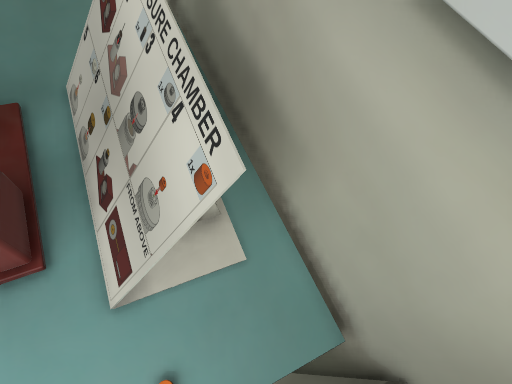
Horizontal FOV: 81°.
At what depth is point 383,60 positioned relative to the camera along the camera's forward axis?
256 millimetres

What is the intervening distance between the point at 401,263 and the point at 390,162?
0.107m

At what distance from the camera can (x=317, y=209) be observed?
42.8 centimetres

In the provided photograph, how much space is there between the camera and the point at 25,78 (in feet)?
1.830

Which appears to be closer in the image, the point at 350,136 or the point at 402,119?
the point at 402,119

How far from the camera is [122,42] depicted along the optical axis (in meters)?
0.375

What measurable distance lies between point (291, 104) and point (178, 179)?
0.206 metres

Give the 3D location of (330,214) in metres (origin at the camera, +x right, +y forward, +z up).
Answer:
(0.099, 0.401, -0.030)

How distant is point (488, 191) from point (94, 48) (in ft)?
1.693

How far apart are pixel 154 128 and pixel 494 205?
30.0cm

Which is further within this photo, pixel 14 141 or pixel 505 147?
pixel 14 141

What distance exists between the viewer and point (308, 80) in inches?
14.10

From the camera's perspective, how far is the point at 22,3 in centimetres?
65.8

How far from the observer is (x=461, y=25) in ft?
0.640

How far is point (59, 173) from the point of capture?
0.476 metres

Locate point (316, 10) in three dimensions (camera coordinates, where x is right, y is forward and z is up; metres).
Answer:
(0.063, 0.311, 0.188)

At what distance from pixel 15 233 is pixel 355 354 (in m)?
0.493

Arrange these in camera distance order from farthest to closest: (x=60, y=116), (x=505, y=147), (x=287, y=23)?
1. (x=60, y=116)
2. (x=287, y=23)
3. (x=505, y=147)

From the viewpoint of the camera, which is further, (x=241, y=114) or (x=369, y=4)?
(x=241, y=114)

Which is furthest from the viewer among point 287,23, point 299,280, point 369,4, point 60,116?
point 60,116

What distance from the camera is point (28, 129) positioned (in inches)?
19.91

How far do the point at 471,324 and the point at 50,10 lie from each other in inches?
35.91

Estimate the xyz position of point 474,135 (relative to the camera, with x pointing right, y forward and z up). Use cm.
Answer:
(15.1, 20.8, 3.9)
